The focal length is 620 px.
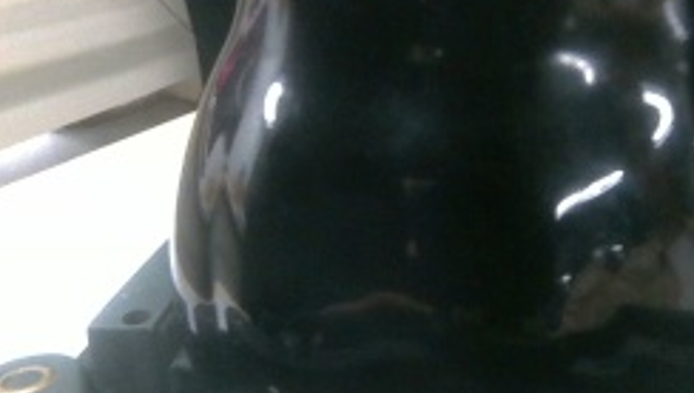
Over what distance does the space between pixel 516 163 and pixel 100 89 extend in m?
1.777

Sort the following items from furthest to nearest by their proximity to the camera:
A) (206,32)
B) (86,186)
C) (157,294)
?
1. (206,32)
2. (86,186)
3. (157,294)

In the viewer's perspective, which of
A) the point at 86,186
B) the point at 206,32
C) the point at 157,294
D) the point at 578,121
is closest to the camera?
the point at 578,121

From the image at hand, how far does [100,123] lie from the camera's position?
182.8cm

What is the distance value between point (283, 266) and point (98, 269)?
30.5cm

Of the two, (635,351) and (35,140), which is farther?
(35,140)

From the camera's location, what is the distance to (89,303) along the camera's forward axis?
0.315m

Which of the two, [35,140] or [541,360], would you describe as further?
[35,140]

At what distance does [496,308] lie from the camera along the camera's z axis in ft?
0.183

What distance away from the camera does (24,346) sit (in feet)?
0.954

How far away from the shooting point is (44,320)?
1.001 ft

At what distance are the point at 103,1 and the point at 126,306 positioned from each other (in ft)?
5.630

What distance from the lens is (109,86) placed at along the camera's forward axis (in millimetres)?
1698

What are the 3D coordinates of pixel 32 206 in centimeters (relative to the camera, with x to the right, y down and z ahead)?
(-21.6, 0.7, 44.0)

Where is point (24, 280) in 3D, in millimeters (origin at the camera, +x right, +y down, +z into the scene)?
(-167, 44, 332)

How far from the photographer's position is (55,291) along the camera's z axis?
1.060 feet

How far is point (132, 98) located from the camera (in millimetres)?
1768

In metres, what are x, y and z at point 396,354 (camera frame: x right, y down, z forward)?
(0.005, 0.015, 0.059)

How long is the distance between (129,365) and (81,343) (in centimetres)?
24.1

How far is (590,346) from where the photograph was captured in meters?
0.057

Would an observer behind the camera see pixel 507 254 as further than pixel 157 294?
No

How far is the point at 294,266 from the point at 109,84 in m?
1.777

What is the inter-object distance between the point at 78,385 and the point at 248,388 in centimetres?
1.9
